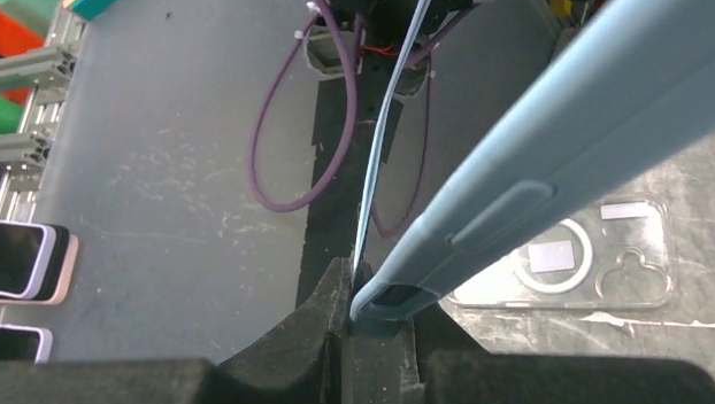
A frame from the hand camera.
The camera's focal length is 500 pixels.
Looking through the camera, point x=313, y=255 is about 423 millimetres away.
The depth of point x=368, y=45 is 439 millimetres.
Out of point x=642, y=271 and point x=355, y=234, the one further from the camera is point x=355, y=234.
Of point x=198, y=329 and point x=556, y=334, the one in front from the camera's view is point x=556, y=334.
